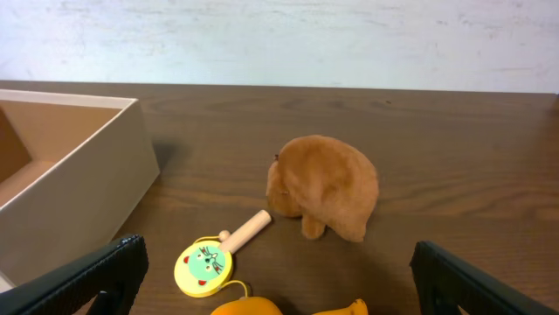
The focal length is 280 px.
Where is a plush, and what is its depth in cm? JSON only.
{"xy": [323, 183], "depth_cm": 24.5}
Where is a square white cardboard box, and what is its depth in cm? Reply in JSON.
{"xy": [71, 196], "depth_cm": 23.0}
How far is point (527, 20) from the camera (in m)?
0.510
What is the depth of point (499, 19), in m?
0.511
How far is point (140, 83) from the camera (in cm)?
60.3
